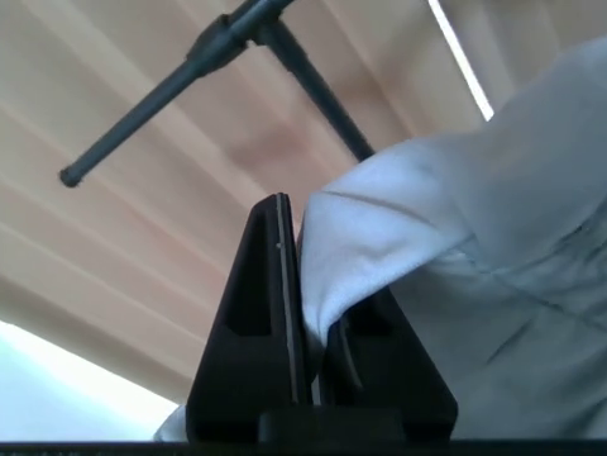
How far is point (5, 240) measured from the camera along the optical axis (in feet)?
2.491

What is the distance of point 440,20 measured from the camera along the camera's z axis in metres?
0.560

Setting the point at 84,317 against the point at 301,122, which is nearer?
the point at 301,122

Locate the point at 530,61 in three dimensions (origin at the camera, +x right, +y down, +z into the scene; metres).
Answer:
(0.316, -0.234, 0.612)

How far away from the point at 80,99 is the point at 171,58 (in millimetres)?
176

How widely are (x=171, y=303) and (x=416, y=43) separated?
787 mm

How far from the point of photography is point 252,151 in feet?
2.431

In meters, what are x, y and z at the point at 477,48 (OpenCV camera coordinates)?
(0.233, -0.243, 0.583)

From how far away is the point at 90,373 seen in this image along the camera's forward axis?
109.9 cm

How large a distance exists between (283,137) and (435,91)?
0.835 feet

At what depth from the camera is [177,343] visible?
112.4 cm

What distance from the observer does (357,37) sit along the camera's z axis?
2.028ft

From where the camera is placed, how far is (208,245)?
0.906 m

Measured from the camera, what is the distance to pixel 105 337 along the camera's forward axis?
1.027 m

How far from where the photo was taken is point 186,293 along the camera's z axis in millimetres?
1000

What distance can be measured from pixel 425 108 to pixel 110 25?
49.6cm

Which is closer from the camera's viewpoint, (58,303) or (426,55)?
(426,55)

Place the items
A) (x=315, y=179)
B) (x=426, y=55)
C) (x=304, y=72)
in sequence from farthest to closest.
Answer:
(x=315, y=179) → (x=426, y=55) → (x=304, y=72)

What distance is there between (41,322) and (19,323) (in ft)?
0.151

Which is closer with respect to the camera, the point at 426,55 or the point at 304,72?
the point at 304,72

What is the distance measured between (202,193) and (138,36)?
0.316 m

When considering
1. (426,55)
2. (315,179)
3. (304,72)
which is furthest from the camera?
(315,179)

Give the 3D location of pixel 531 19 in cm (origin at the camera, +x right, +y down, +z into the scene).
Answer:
(30.2, -27.8, 58.1)
